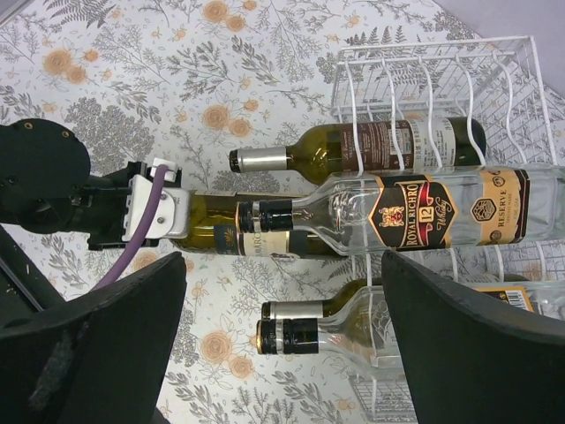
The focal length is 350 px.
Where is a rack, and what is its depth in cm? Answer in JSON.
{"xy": [448, 68], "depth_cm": 51.2}
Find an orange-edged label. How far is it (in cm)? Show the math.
Location: (415, 211)
Edges: (372, 212), (456, 212)
Apparent span = 456 - 372 = 84 px
Actual span ~ 6.8 cm
Depth = focal length * actual span / apparent span = 350 * 6.8 / 84 = 28.3 cm
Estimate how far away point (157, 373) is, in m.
0.116
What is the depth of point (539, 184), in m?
0.273
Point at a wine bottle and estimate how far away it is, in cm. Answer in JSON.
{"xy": [213, 233], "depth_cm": 35.8}
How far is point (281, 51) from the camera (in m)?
0.531
